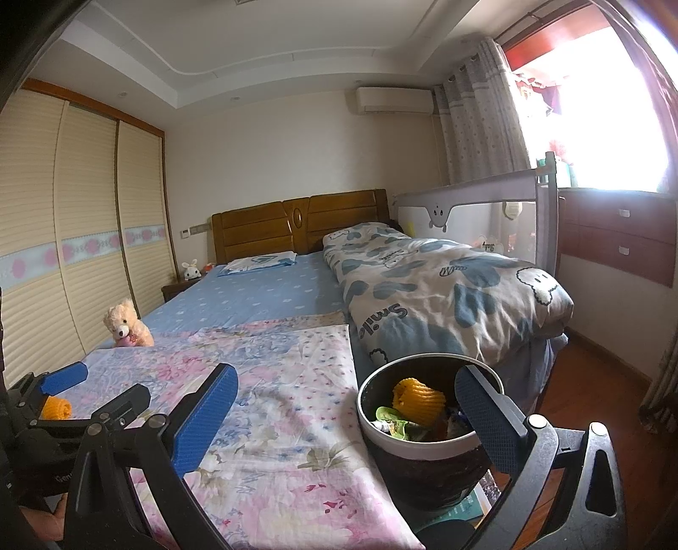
Which one is less deep in the scene, the point at column 298, row 488 or the point at column 384, row 203?
A. the point at column 298, row 488
B. the point at column 384, row 203
Answer: A.
The point at column 426, row 356: less than 0.9 m from camera?
A. Yes
B. No
Answer: A.
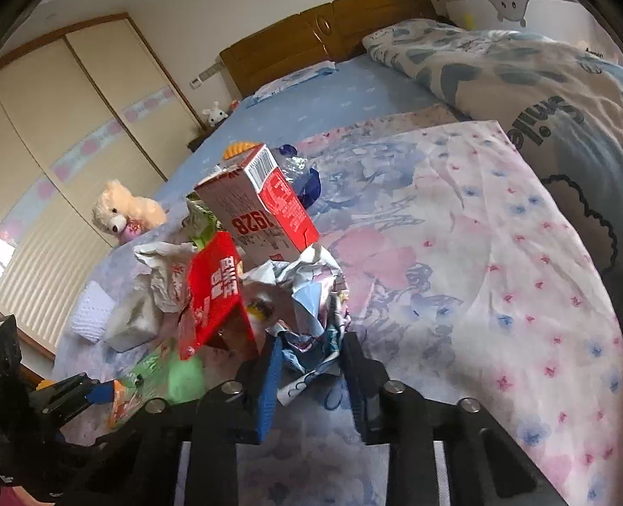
Which one is less deep in the scene, the point at column 317, row 134 or the point at column 395, row 83?
A. the point at column 395, row 83
B. the point at column 317, row 134
Answer: B.
The point at column 317, row 362: less than 0.3 m from camera?
A. No
B. Yes
Answer: B.
